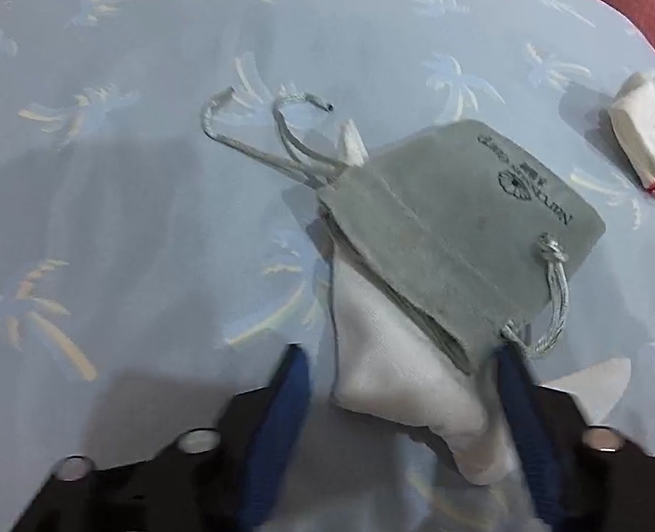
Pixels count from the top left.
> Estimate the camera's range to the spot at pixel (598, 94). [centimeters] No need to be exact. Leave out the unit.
22
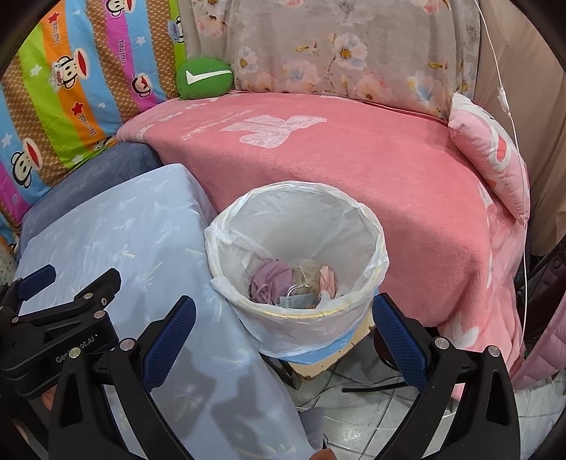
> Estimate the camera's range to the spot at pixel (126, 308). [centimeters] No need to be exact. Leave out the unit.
23
